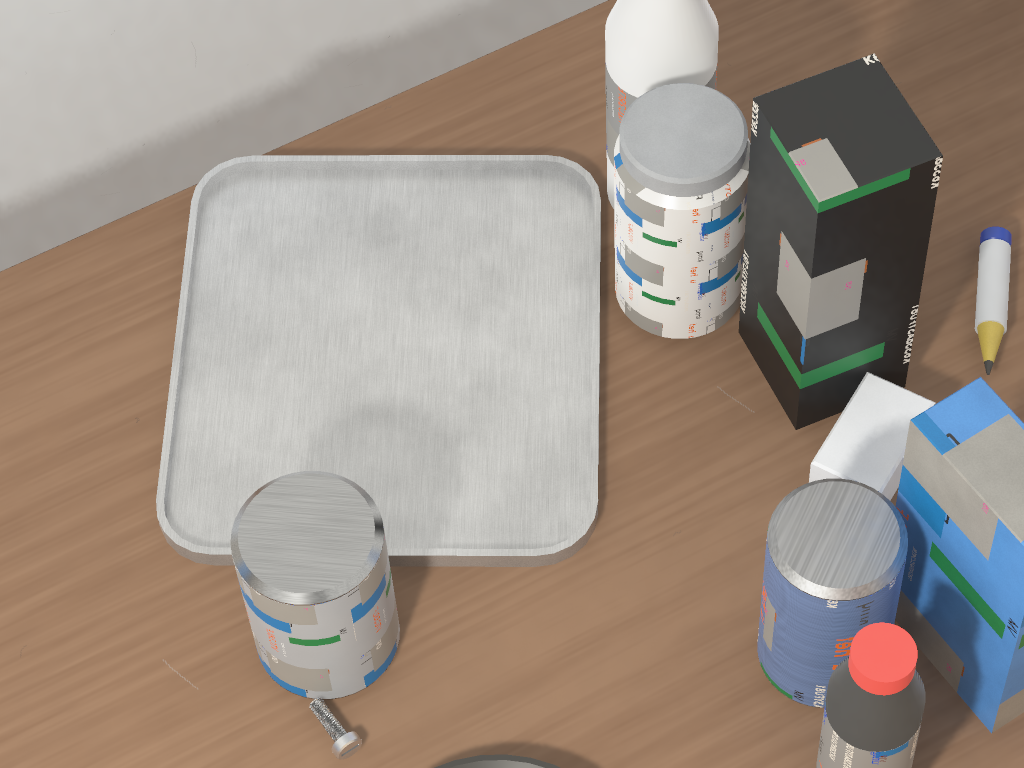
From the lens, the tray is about 1.42 metres away.
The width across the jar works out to 0.07 metres.
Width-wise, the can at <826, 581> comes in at 0.06 metres.
